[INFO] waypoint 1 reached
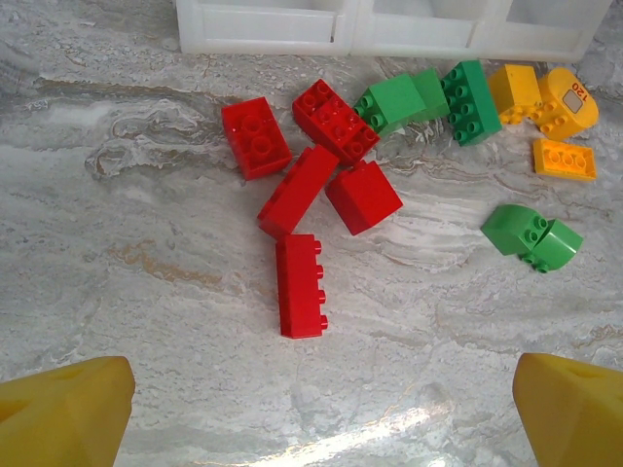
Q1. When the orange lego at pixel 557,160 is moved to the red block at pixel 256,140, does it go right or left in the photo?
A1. Left.

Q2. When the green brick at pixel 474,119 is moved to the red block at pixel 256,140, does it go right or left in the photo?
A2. Left.

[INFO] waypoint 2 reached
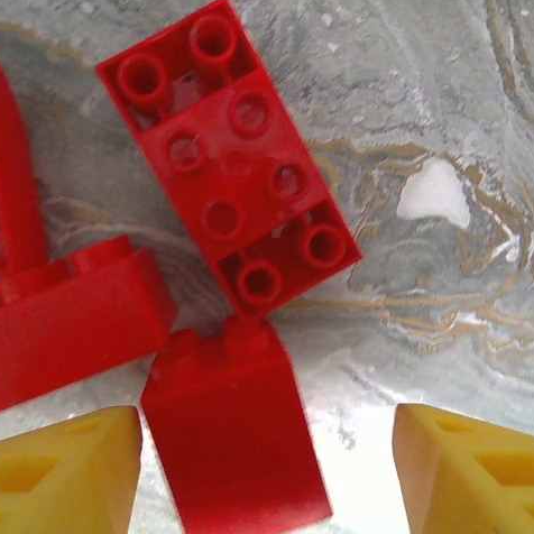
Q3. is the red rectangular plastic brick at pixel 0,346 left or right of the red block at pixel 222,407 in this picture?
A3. Left.

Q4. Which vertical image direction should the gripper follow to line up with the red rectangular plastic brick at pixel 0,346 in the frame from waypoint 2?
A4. Up.

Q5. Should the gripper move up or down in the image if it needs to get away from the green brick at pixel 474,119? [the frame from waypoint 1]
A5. Down.

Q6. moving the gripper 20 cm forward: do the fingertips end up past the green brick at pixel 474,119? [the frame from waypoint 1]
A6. No.

